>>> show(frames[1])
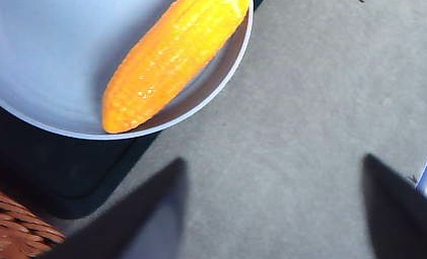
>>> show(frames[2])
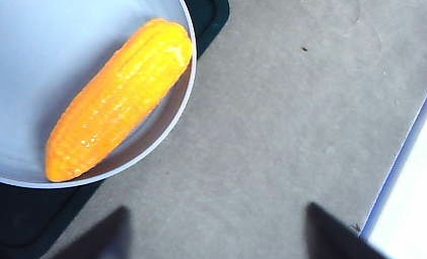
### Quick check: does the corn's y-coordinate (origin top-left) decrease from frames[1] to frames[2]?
no

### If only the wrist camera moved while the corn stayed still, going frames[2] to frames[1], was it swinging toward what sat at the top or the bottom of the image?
the bottom

